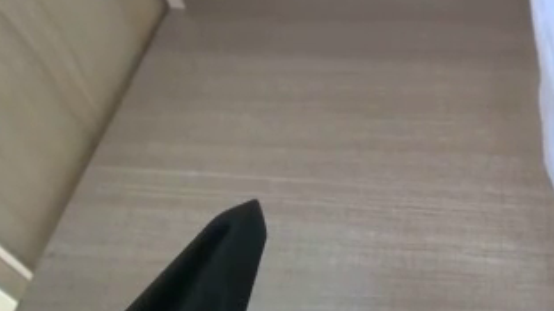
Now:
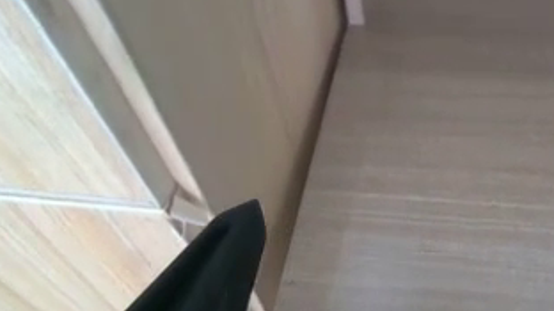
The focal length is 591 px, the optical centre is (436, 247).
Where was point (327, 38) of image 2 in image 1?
[142, 21]
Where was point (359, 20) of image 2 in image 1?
[179, 3]
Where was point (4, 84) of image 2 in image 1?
out of view
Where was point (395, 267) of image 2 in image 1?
[154, 239]
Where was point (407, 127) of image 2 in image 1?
[201, 106]
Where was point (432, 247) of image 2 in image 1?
[195, 220]
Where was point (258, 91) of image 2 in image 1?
[6, 69]
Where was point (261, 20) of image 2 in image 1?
[3, 0]
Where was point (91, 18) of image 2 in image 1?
out of view
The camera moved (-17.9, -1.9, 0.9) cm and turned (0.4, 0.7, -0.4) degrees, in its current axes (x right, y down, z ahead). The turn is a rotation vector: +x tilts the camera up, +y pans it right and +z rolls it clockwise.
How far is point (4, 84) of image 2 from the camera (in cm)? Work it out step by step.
In image 1: out of view, so can't triangulate
Depth ≈ 23.4 cm
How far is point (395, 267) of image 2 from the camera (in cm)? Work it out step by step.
In image 1: (154, 239)
Lens distortion: small
With the camera's turn undone = (154, 239) rotated by (-0.4, -0.7, 0.4) degrees = (145, 241)
Shift in x = 145 - 395 = -250 px
Pixels from centre = 145 - 436 = -291 px
Depth = (focal length × move right - pixels from centre × move ahead) / shift = (591 × (-17.9) - (-291) × 0.9) / (-250) = (-10578.9 - (-261.9)) / (-250) = -10317 / (-250) = 41.3 cm
